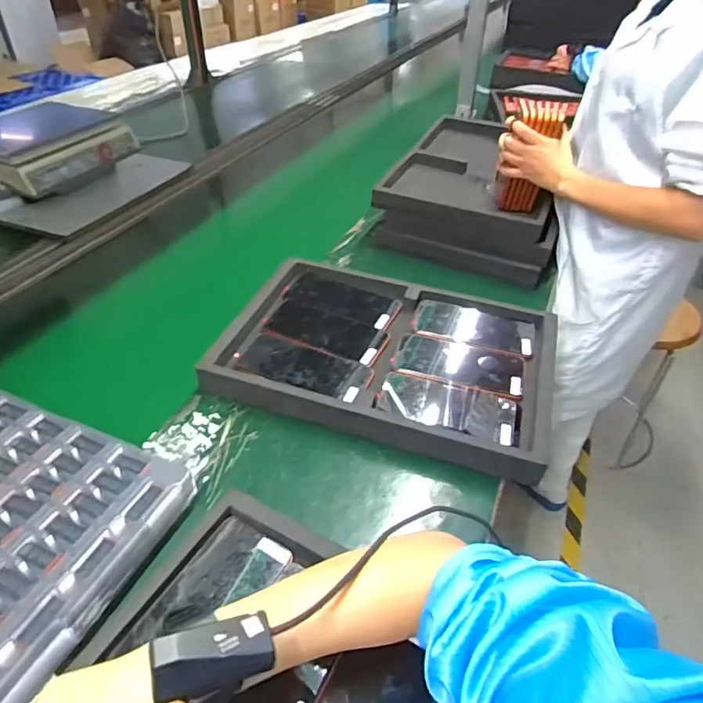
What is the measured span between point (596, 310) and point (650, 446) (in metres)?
0.922

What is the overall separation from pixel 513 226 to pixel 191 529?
0.676m

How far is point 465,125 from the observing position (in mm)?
1228

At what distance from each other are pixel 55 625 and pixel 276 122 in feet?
5.336

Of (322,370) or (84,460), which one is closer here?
(84,460)

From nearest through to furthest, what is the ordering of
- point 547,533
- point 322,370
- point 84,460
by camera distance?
point 84,460, point 322,370, point 547,533

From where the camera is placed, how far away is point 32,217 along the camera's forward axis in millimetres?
1022

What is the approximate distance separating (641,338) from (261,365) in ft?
2.474

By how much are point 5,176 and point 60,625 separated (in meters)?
0.885

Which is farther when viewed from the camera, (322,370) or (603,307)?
(603,307)

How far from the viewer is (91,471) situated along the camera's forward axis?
1.721 ft

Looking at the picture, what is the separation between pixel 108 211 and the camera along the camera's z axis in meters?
1.062

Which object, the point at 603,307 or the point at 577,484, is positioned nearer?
the point at 603,307

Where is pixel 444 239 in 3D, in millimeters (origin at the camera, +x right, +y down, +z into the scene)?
(168, -204, 947)

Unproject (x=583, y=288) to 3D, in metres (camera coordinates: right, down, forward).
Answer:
(0.402, -0.109, 0.904)

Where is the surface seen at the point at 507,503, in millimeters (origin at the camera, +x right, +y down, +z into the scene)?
(388, 378, 1299)

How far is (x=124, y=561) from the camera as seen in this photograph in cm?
46.3

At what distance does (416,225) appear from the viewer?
95.8 centimetres

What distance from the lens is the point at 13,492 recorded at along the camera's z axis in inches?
19.90

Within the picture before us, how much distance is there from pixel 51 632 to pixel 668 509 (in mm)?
1612

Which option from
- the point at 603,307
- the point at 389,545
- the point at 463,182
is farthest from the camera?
the point at 463,182

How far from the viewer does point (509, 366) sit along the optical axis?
0.693m

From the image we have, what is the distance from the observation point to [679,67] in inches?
27.67
